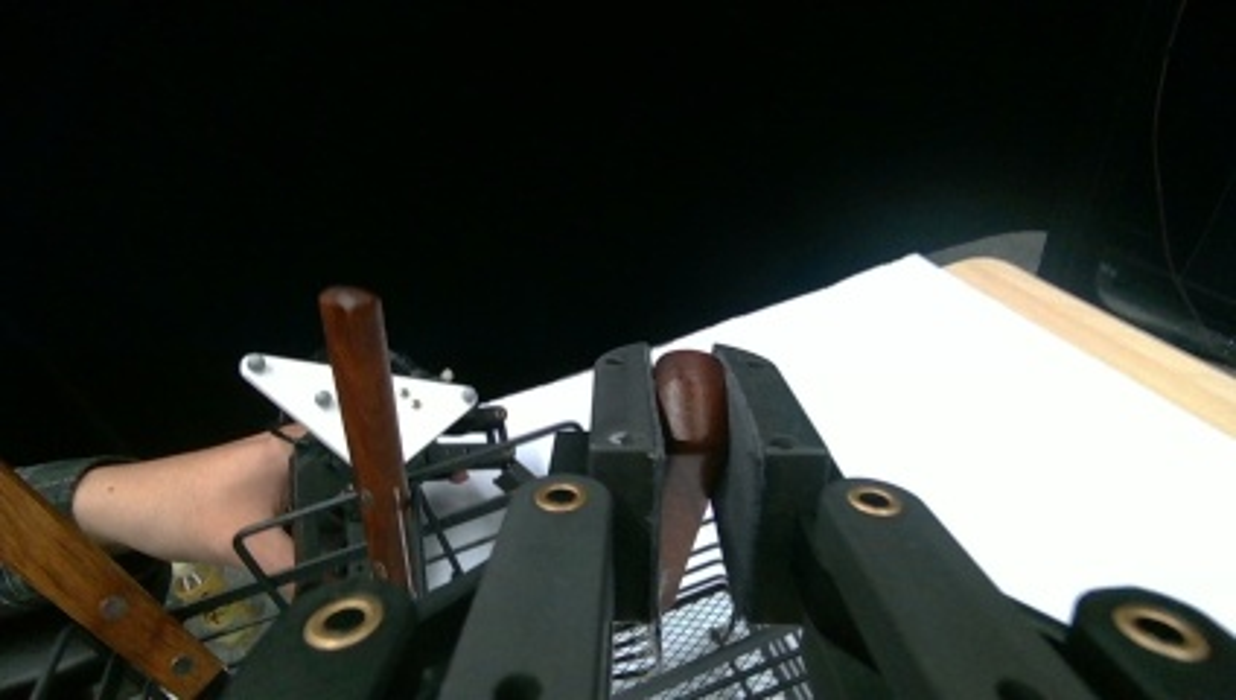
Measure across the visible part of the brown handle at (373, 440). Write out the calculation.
Real size ≈ 1.3 cm
Edges: (348, 445), (397, 436)
Apparent size = √((397 - 348)² + (445 - 436)²) = 50 px
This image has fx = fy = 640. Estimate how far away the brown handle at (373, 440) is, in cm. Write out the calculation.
Depth = focal length · real size / apparent size = 640 · 1.3 / 50 = 16.6 cm
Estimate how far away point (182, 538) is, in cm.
28.8
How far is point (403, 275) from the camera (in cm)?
88.1
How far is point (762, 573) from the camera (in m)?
0.078
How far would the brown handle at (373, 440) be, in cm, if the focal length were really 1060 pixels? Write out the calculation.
Depth = focal length · real size / apparent size = 1060 · 1.3 / 50 = 27.6 cm
